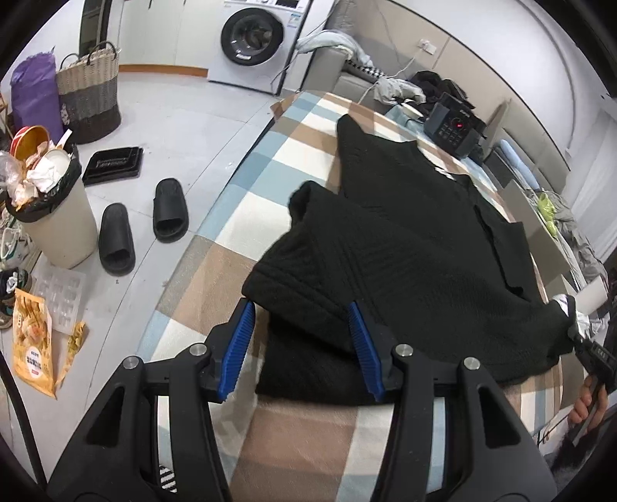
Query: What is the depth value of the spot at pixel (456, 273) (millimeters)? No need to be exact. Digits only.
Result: 203
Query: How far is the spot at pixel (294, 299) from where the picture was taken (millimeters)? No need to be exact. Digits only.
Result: 145
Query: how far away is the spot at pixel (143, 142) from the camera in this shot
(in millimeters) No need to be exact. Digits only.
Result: 1001
